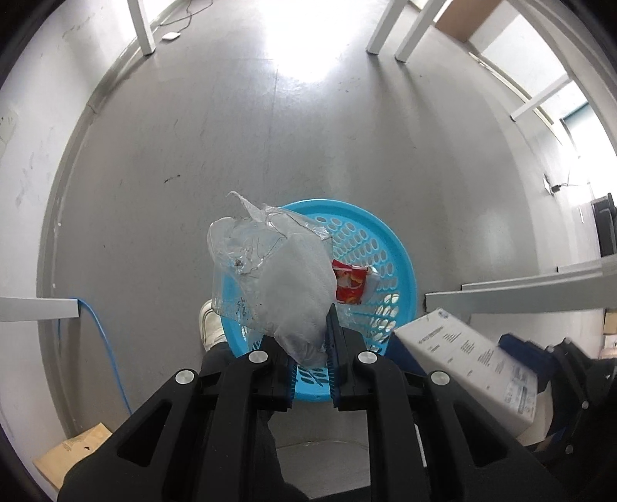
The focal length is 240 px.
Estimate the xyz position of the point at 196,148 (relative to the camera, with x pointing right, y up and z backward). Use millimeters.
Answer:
(-310, 290, -538)

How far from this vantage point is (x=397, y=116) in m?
0.69

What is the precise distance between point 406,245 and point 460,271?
0.22m

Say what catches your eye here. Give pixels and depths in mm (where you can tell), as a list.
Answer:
- red snack wrapper [349,285]: 382 mm
- round blue perforated plastic basket [385,247]: 340 mm
- white shoe [210,324]: 435 mm
- grey floor [231,135]: 564 mm
- blue cable [112,361]

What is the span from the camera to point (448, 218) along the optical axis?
65.7 cm

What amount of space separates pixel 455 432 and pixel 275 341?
73mm

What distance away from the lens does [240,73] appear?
60.9cm

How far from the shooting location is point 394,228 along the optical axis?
608 millimetres

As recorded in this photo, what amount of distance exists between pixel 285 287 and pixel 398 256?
10.52 inches

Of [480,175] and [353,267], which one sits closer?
[353,267]

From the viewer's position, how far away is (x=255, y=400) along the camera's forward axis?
6.6 centimetres

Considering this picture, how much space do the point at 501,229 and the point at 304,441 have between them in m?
1.00

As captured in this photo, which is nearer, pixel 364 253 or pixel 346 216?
pixel 346 216

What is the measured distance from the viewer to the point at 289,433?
0.46 meters

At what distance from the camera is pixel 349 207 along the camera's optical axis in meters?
0.32

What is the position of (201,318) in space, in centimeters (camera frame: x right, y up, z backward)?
(-23.1, -13.0, -44.6)

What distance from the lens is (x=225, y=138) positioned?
0.56 metres

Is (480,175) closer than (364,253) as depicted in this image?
No
